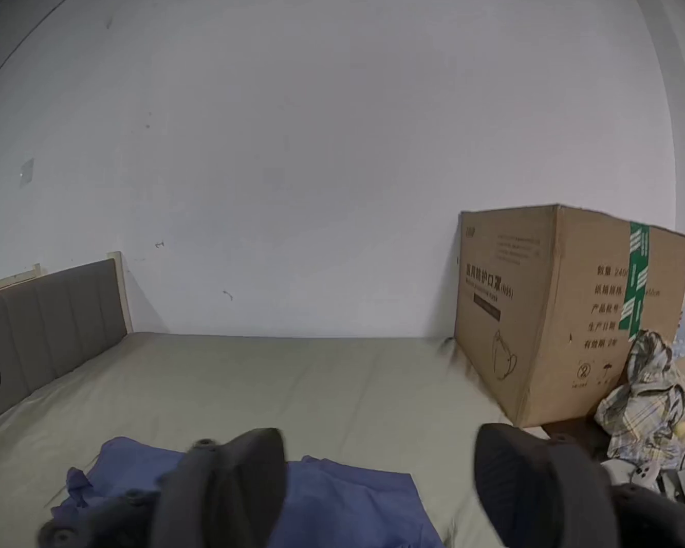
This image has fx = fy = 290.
Operator: In terms of distance from the camera, does pixel (376,422) exceed pixel (435,256)?
Robot: no
Operator: In this picture, how far from the camera is pixel (226,290)? Round it.
Robot: 115 cm
Operator: Pixel (186,106) from pixel (226,290), distance? Round it.
Robot: 82 cm
Operator: From the camera, how far is pixel (428,466)? Round it.
Robot: 45 cm
Operator: Which sits closer to the camera, pixel (155,119) or pixel (441,518), in this frame?
Robot: pixel (441,518)
Operator: How far off is pixel (376,422) from pixel (428,466)? Round it.
Robot: 17 cm
Operator: Using depth, how far is pixel (435,256) from pixel (155,119)? Round it.
Robot: 137 cm
